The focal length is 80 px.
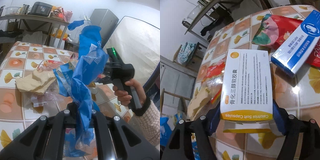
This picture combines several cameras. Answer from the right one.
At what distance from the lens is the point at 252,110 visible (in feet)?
0.320

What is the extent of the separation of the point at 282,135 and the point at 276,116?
5.7 centimetres

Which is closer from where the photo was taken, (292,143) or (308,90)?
(292,143)

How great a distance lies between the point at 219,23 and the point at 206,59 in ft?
2.949

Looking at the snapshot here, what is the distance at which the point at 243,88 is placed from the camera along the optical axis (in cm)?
10.9

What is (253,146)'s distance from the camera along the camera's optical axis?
11.8 centimetres

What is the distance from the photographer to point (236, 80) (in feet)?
0.373

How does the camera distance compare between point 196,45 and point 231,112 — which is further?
point 196,45

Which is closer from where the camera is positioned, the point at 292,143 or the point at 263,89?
the point at 292,143

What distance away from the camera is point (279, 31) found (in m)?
0.142

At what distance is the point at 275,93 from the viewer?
0.134 metres

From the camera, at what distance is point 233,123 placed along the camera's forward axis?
0.319 feet

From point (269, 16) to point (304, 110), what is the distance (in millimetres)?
234

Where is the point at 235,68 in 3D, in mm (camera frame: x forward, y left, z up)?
(121, 8, 17)

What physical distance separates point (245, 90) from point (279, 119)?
0.190 feet

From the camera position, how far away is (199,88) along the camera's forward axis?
0.322 metres

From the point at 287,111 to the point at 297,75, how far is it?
67mm

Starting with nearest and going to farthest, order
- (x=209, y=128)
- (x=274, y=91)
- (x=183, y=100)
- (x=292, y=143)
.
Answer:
1. (x=292, y=143)
2. (x=209, y=128)
3. (x=274, y=91)
4. (x=183, y=100)

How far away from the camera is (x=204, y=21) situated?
1.194 m

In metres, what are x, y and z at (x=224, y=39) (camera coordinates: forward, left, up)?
(0.348, 0.075, 0.192)

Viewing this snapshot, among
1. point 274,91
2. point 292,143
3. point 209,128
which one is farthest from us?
point 274,91

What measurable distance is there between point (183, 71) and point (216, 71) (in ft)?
5.828

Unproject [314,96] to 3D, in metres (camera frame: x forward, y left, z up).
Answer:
(0.086, -0.121, -0.028)
